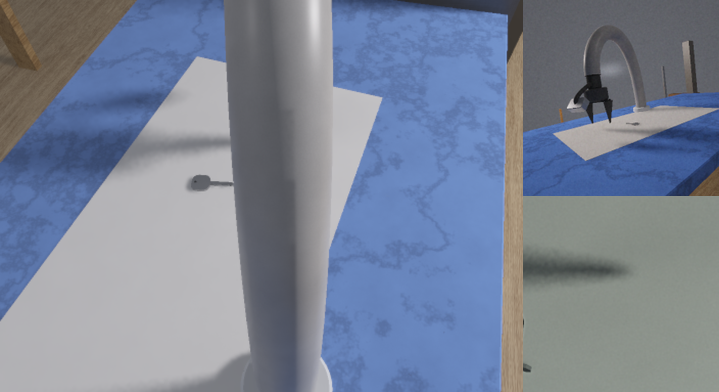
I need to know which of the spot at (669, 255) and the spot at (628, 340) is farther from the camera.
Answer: The spot at (628, 340).
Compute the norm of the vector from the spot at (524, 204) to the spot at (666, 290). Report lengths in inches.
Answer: 2.7 inches.
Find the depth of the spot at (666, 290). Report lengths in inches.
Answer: 5.3 inches.
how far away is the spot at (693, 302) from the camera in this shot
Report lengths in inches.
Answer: 5.5 inches.
